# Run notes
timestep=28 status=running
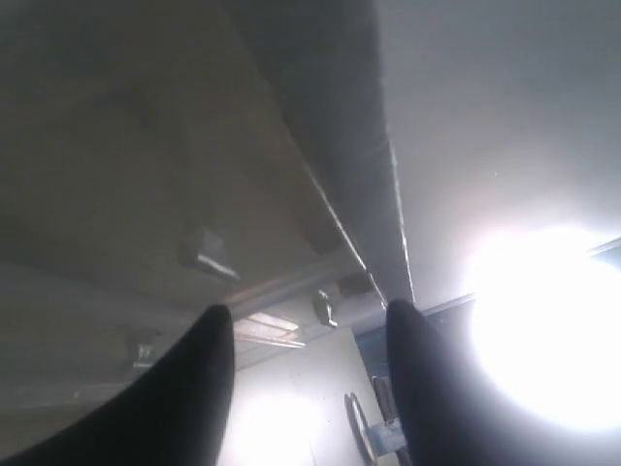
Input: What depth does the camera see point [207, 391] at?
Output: Approx. 10.1 centimetres.
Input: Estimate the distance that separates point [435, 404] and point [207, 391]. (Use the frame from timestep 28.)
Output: Approx. 4.6 centimetres.
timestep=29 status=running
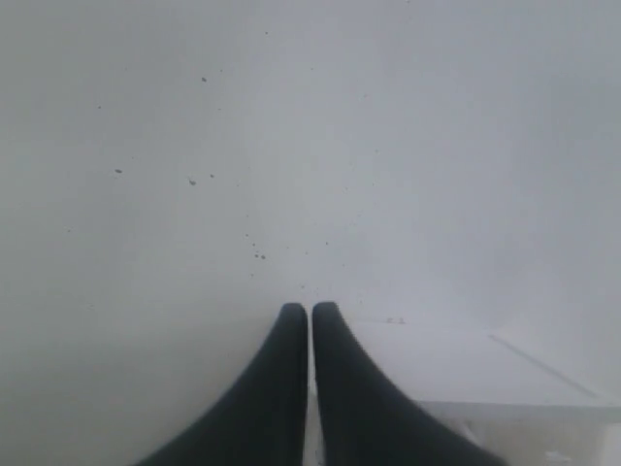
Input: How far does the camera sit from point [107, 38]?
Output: Approx. 56.1 centimetres.
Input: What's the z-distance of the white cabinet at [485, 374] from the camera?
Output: Approx. 53.5 centimetres.
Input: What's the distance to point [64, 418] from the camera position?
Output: Approx. 61.3 centimetres.
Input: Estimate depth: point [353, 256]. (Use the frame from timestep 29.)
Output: Approx. 64.4 centimetres.
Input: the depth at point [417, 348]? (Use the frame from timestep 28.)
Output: Approx. 9.8 centimetres.
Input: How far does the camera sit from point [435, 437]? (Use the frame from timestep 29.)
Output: Approx. 6.3 centimetres.
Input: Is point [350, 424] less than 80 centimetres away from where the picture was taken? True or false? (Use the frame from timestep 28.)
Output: False.
